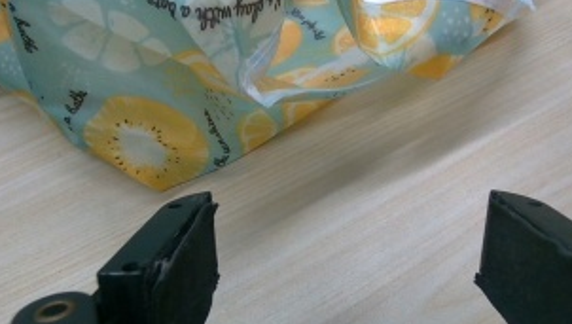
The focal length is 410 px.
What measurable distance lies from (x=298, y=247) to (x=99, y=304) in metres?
0.094

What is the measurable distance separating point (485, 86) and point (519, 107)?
0.019m

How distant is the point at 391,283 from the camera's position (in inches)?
5.59

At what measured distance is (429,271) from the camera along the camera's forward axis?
14.3 cm

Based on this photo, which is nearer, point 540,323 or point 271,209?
point 540,323

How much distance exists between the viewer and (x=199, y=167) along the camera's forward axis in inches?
6.80

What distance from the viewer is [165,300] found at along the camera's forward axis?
7.0 cm

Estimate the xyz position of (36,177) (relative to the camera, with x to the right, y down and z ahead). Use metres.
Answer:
(-0.108, 0.007, 0.187)

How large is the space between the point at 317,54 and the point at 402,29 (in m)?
0.053

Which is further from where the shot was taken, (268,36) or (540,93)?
(540,93)

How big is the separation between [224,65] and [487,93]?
0.446ft

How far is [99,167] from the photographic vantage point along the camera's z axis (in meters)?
0.187

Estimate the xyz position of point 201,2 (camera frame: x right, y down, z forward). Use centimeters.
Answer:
(-2.1, -4.1, 11.0)

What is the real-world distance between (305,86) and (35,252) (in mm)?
124

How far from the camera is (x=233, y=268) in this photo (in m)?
0.152

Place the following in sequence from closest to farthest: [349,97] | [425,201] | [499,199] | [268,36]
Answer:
[499,199] < [268,36] < [425,201] < [349,97]

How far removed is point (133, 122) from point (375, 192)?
0.096 metres

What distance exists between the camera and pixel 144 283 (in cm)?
6.6

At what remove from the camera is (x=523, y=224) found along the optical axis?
77 mm

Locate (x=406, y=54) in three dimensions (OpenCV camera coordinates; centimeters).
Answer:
(4.9, -4.4, 16.7)

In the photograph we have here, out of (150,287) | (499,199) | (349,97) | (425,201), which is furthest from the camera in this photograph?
(349,97)

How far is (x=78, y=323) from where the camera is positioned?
0.205 feet

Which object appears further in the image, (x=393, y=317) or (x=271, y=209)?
(x=271, y=209)
